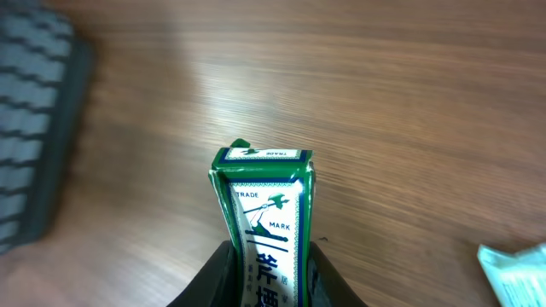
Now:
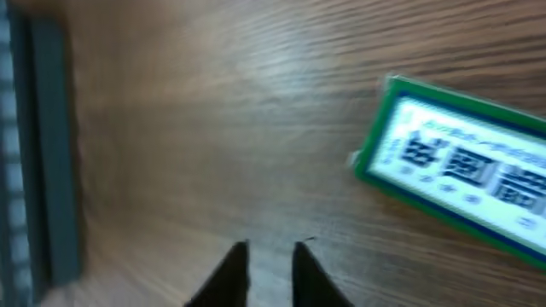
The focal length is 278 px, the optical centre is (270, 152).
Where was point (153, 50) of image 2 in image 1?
[181, 109]
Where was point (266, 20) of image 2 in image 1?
[253, 127]
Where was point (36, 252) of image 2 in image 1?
[24, 210]
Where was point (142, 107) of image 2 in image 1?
[161, 136]
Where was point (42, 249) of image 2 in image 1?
[28, 209]
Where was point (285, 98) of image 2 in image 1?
hidden
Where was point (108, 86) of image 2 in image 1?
[133, 112]
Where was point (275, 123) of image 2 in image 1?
hidden
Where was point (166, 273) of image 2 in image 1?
[149, 238]
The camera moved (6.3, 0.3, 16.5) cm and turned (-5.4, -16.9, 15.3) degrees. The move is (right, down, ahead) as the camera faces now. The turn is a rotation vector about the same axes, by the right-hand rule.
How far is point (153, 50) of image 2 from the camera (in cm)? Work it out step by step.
Match in image 1: (181, 109)
Lens distortion: small
With the camera's turn undone = (181, 109) rotated by (5.4, 16.9, -15.3) degrees = (253, 98)
Disparity in x = 253 - 153 = 100 px
Pixels from centre = 253 - 270 = -17 px
Depth = (focal length · move right - pixels from centre · move ahead) / disparity = (278 · 6.3 - (-17) · 16.5) / 100 = (1751.4 - (-280.5)) / 100 = 2031.9 / 100 = 20.3 cm
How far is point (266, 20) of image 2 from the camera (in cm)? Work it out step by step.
Match in image 1: (253, 127)
Lens distortion: small
With the camera's turn undone = (253, 127) rotated by (5.4, 16.9, -15.3) degrees = (326, 94)
Disparity in y = 94 - 20 = 74 px
Pixels from centre = 94 - 152 = -58 px
Depth = (focal length · move down - pixels from centre · move ahead) / disparity = (278 · 0.3 - (-58) · 16.5) / 74 = (83.4 - (-957)) / 74 = 1040.4 / 74 = 14.1 cm
